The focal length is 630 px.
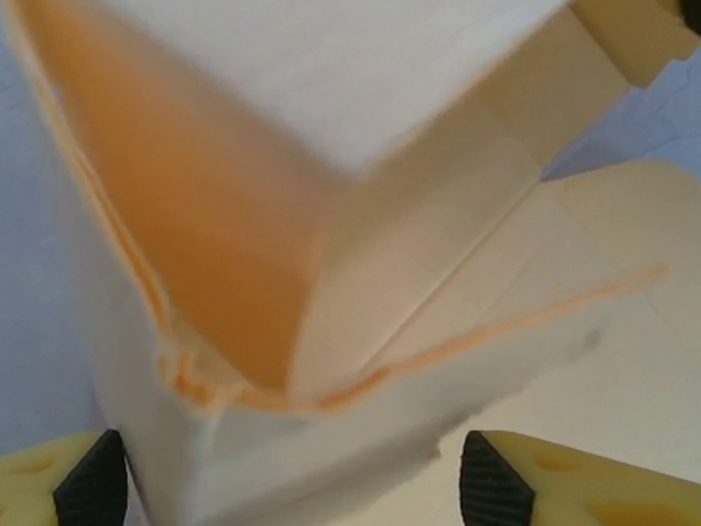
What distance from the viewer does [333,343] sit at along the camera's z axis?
0.16m

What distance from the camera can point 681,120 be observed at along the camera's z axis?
25.9 centimetres

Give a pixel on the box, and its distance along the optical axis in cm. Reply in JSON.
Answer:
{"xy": [392, 35], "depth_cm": 5.0}

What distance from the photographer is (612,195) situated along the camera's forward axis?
0.729 feet

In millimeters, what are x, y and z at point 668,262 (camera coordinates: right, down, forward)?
(107, -1, 223)

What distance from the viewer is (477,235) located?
0.19 m

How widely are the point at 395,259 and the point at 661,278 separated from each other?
10.3 centimetres

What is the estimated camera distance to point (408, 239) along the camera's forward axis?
17.7 cm

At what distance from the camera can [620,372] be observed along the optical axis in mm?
201

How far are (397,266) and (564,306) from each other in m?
0.06

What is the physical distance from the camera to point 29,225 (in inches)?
5.24

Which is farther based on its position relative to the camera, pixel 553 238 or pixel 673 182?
pixel 673 182

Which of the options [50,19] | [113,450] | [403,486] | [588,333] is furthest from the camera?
[588,333]

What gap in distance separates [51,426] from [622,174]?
199mm

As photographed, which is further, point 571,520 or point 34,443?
point 34,443

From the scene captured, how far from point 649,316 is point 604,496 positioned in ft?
0.51

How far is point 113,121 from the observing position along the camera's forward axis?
0.06 meters

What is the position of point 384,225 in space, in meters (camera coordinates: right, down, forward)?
(0.009, -0.010, 0.175)
